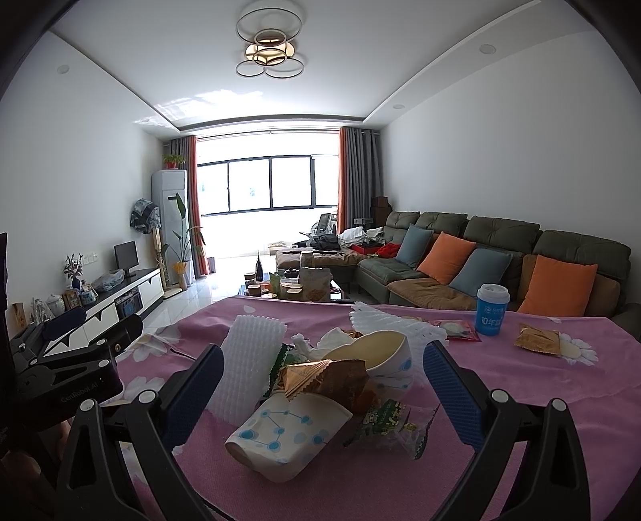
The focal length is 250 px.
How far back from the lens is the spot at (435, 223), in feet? roughly 6.8 feet
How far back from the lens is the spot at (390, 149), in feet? roughly 10.5 feet
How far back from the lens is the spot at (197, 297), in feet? roughly 8.9 feet
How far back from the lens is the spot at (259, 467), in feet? roughly 0.4 feet
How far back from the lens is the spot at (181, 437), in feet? roughly 0.2 feet
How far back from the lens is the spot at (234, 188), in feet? roughly 14.4 feet
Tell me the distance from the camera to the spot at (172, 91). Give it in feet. roughly 5.4 feet
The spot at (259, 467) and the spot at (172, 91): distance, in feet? roughly 9.8 feet
